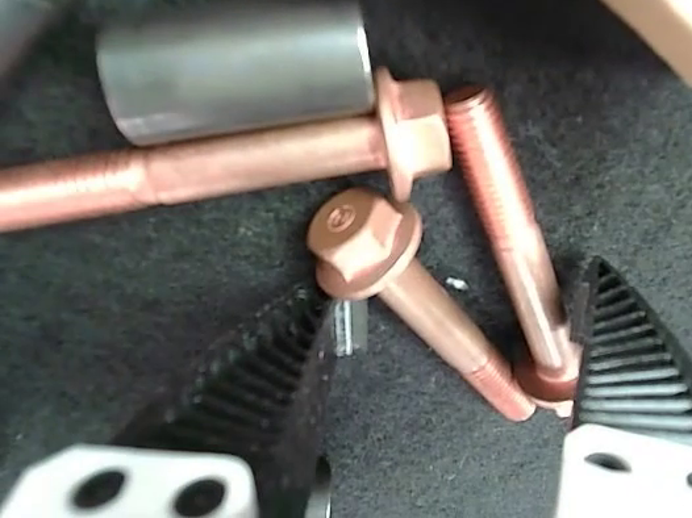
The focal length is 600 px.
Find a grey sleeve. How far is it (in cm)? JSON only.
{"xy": [230, 65], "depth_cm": 8.9}
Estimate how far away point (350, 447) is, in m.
0.16
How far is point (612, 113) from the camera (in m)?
0.12
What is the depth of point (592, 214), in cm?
13.5
